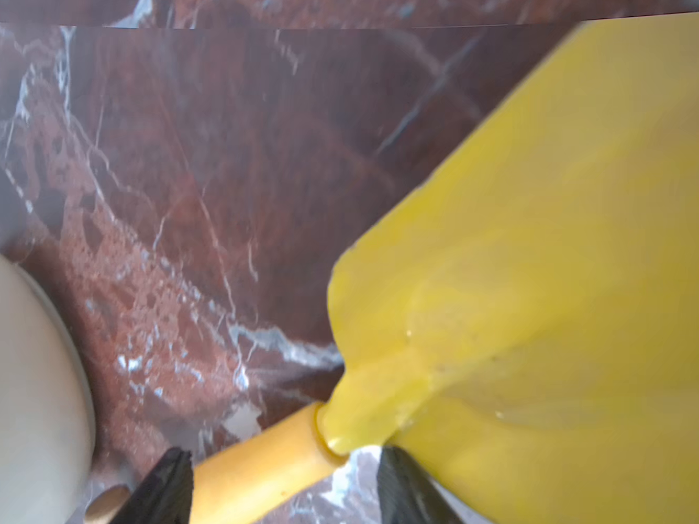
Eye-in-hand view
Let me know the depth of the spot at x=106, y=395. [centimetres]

I'd say 16 centimetres.

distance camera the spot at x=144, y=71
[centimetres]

It's roughly 11 centimetres from the lens.

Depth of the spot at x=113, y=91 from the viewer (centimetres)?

The camera is 12 centimetres from the spot at x=113, y=91.

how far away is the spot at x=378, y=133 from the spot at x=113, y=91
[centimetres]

About 10 centimetres.

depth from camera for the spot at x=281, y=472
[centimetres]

The depth is 10 centimetres.

